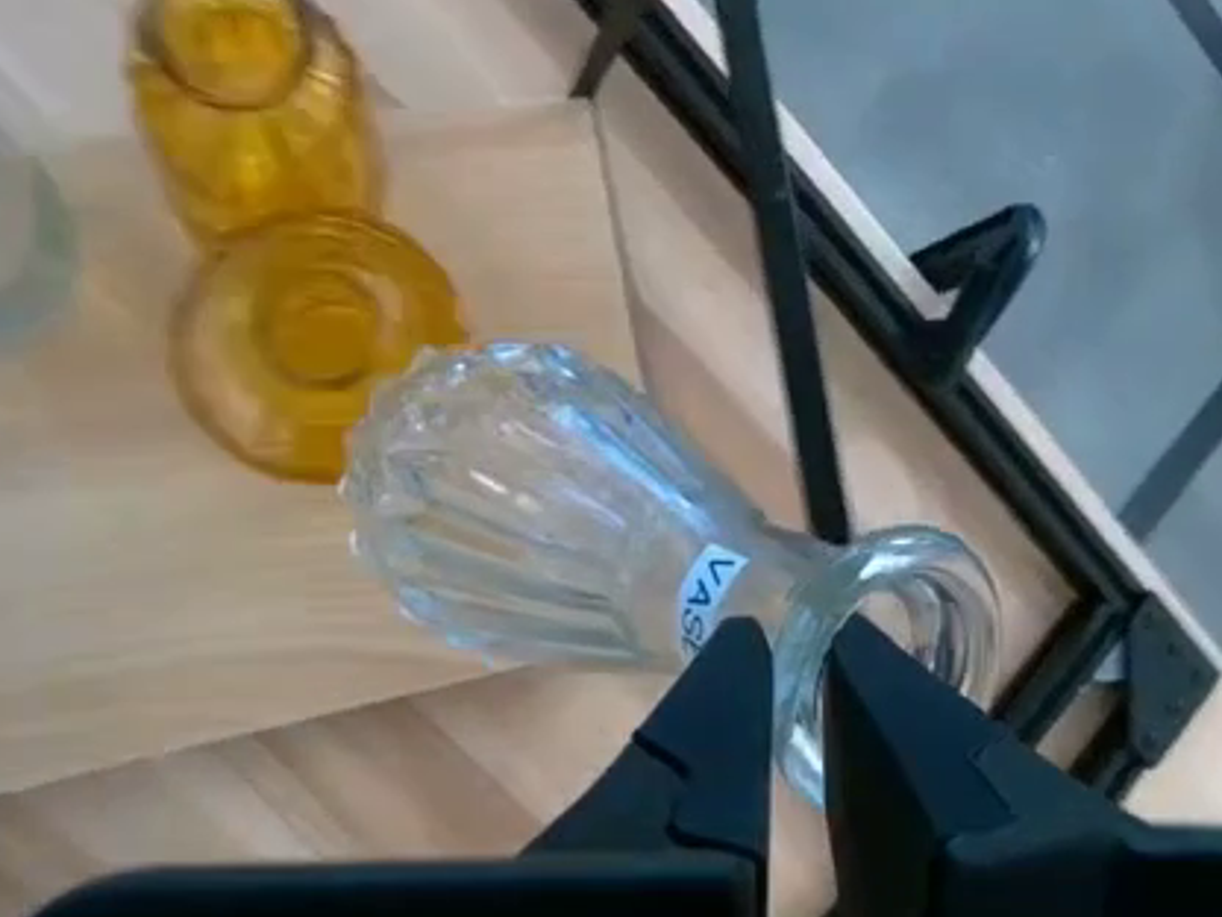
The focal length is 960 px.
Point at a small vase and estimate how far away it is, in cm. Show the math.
Position in the image: (254, 116)
Endpoints: (136, 117), (360, 73)
Span in pixels = sqrt((360 - 136)^2 + (117 - 73)^2) = 228 px
Actual span: about 5.5 cm
Distance from the camera = focal length * actual span / span in pixels = 960 * 5.5 / 228 = 23.2 cm
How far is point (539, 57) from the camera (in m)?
0.39
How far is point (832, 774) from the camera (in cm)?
8.7
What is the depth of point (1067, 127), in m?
1.51
